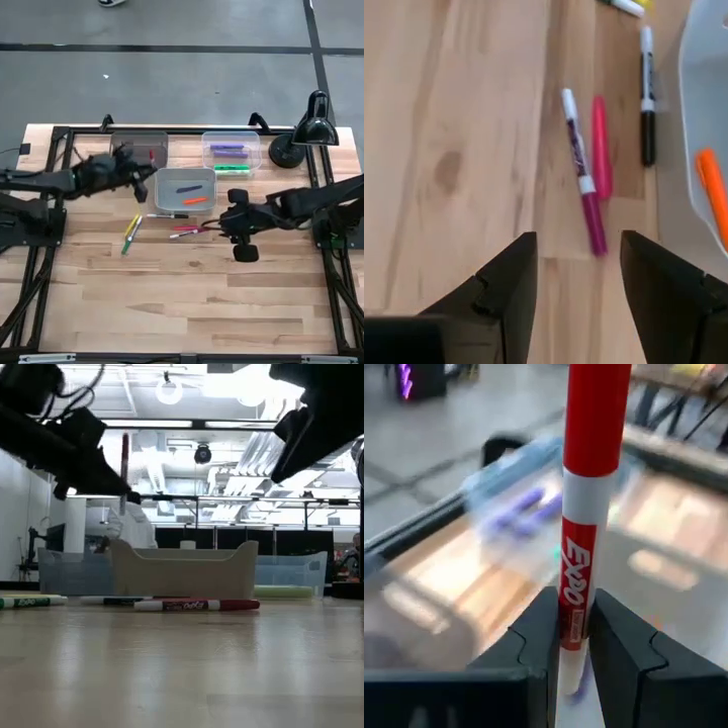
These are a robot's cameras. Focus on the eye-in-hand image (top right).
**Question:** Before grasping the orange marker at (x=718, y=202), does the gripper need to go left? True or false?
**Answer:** false

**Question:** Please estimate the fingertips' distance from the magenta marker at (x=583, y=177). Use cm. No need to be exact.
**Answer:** Close to 15 cm.

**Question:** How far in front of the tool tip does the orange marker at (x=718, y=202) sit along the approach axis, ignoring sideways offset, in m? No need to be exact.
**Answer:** 0.15 m or so.

